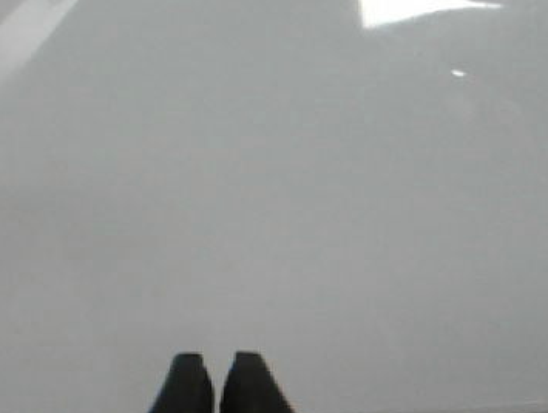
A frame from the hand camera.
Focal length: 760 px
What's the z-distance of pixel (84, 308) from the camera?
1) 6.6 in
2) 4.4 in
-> 1) 6.6 in
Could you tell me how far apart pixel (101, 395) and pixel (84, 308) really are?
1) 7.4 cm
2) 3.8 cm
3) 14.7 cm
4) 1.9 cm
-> 4) 1.9 cm
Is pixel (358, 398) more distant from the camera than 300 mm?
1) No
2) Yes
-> 1) No
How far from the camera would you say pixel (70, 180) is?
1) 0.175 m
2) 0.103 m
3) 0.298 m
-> 1) 0.175 m
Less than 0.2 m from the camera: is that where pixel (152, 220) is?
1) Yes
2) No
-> 1) Yes
